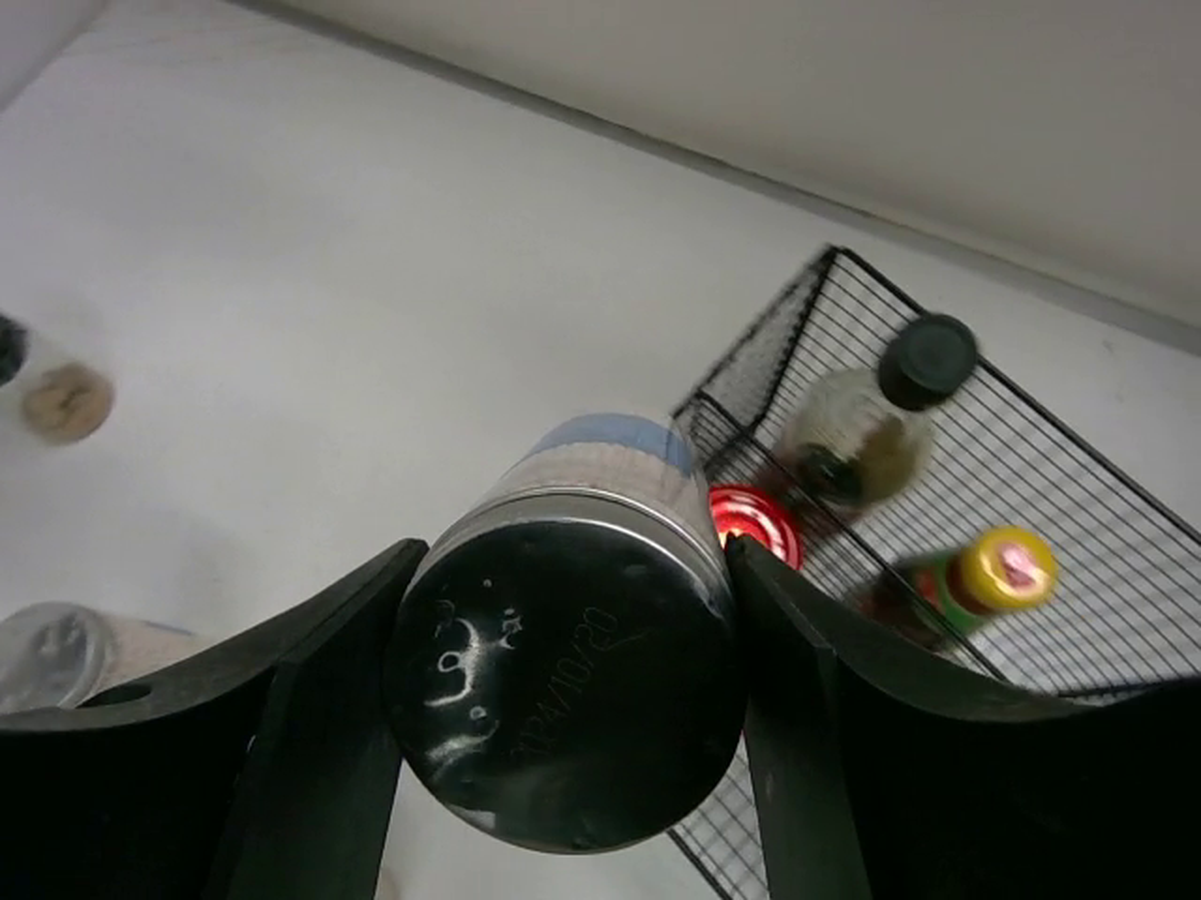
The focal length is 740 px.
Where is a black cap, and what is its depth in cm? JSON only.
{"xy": [931, 355], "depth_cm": 25.4}
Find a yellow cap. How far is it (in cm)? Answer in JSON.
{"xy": [1006, 570], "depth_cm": 28.6}
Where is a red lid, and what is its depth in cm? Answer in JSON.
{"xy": [744, 510], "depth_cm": 35.2}
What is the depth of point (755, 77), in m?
0.564
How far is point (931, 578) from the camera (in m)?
0.328
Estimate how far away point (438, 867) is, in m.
0.453
